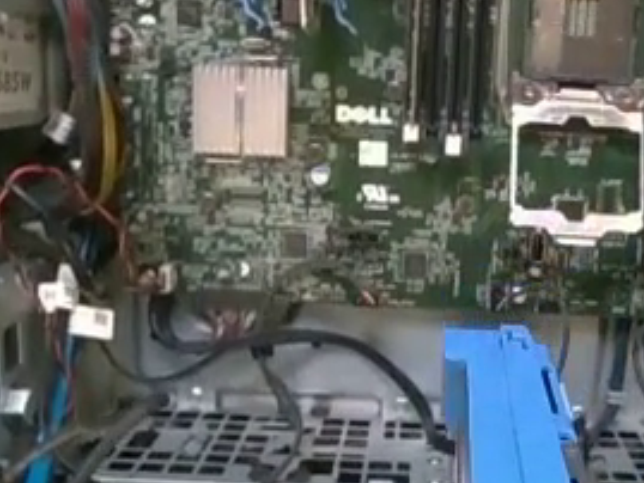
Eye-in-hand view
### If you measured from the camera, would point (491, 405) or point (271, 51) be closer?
Point (491, 405)

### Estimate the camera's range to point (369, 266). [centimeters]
47.7 cm

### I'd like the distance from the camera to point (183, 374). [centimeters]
46.9 cm

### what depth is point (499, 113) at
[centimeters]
45.3 cm

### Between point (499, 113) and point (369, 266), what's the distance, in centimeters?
9.9 cm

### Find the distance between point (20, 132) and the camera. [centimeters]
46.9 cm

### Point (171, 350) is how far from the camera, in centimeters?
50.3 cm

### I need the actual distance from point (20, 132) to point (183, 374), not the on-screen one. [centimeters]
13.7 cm

